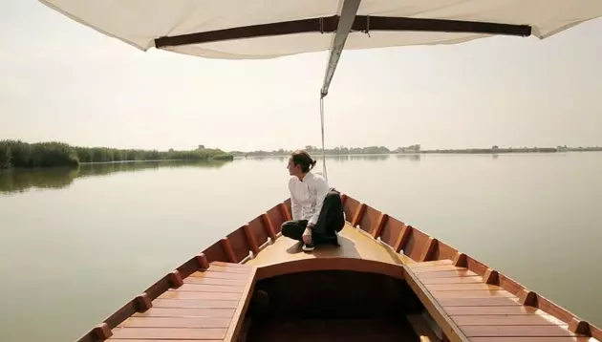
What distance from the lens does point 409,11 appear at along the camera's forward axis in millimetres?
2656

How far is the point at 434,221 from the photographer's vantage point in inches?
515

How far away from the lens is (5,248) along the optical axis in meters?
10.1

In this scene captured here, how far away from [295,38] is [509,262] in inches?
283

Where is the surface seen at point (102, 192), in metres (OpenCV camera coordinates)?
(-12.21, 1.32, 23.89)

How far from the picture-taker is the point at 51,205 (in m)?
17.5

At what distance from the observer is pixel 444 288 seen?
8.41 ft

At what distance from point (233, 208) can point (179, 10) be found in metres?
15.3

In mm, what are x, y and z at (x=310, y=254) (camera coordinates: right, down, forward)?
(77, 714, 3311)

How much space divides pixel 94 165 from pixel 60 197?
53035 millimetres

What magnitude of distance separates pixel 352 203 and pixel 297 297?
314 centimetres

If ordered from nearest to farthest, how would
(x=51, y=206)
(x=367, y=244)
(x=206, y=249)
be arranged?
(x=206, y=249), (x=367, y=244), (x=51, y=206)

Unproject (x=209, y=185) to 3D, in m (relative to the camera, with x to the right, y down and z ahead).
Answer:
(-6.67, 1.08, 28.34)

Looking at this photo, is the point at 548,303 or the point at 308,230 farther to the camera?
the point at 308,230

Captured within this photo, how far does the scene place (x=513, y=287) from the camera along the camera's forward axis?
2.46 meters

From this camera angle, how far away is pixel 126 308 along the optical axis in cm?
216

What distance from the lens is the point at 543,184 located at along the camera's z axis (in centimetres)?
2556

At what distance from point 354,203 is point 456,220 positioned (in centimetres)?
820

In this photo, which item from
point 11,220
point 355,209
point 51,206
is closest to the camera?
point 355,209

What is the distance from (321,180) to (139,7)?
7.15 feet

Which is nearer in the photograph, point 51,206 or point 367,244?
point 367,244

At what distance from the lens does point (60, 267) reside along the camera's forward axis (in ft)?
27.7

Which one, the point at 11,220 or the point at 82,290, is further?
the point at 11,220
